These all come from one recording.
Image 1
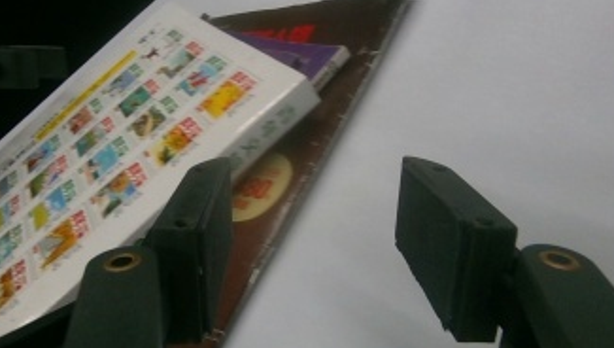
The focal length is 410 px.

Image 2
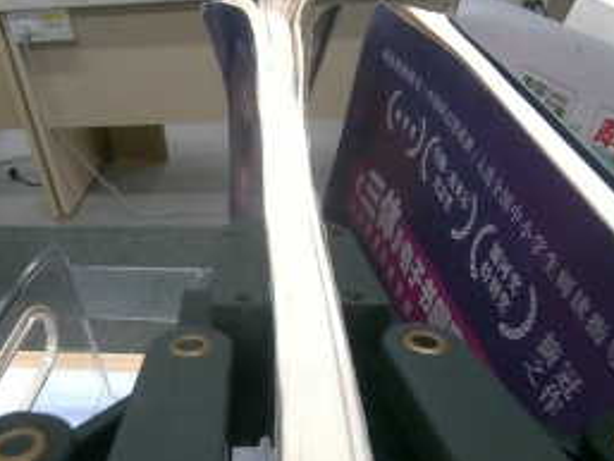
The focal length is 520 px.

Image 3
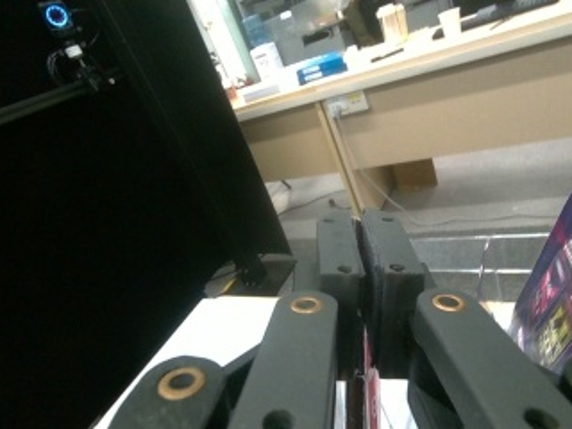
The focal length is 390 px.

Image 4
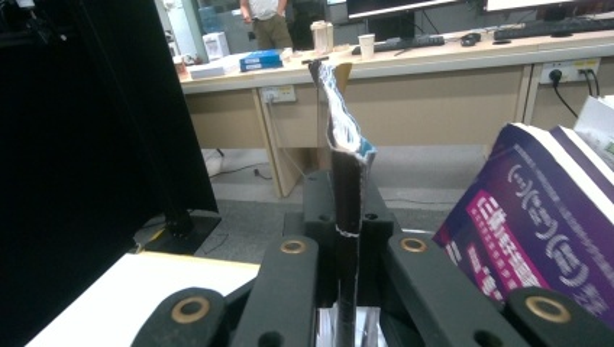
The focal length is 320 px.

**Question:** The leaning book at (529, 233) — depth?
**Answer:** 18.5 centimetres

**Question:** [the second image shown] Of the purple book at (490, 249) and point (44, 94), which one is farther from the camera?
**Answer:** point (44, 94)

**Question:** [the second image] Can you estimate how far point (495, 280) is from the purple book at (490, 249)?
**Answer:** 0.7 centimetres

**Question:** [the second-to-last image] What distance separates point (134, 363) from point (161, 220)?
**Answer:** 54.0 centimetres

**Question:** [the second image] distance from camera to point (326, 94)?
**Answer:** 141.9 centimetres

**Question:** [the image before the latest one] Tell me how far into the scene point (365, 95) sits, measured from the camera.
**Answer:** 149.6 centimetres

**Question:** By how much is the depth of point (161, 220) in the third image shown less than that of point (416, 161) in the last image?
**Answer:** 42.1 centimetres

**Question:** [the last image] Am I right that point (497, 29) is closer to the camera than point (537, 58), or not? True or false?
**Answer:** false

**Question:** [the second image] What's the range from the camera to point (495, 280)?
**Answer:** 11.1 centimetres

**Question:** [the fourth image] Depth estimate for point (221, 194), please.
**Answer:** 203.2 centimetres

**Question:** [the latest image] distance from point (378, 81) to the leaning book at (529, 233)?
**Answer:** 127.7 centimetres

